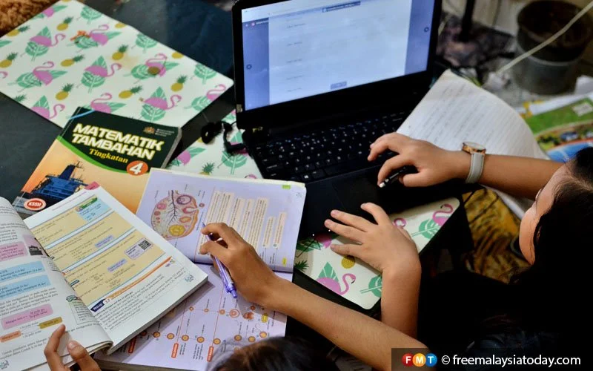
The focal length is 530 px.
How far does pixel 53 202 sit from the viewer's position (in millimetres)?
890

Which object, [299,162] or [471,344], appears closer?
[471,344]

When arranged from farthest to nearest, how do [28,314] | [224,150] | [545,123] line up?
[545,123], [224,150], [28,314]

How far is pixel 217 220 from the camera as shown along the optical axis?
866 mm

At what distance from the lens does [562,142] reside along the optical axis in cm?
150

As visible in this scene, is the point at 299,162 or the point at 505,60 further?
the point at 505,60

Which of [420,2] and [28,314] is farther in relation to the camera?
[420,2]

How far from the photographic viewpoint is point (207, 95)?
110 cm

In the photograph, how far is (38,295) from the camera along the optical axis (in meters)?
0.72

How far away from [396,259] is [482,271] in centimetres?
54

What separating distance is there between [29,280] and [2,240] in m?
0.08

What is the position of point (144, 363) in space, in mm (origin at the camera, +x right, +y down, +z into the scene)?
(-208, 243, 721)

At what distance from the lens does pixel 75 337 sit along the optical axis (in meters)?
0.70

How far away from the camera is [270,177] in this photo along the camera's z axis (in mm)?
937

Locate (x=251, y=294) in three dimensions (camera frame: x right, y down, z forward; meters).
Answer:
(-0.07, 0.16, 0.77)

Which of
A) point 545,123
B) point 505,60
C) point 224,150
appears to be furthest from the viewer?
point 505,60

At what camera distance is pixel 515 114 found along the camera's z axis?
108cm

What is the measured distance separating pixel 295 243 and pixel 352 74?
364 millimetres

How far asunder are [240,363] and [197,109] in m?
0.58

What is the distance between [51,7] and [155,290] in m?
0.84

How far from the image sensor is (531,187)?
100 cm

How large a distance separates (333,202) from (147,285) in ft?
1.09

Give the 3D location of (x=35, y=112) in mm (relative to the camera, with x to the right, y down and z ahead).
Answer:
(-518, -145, 1048)
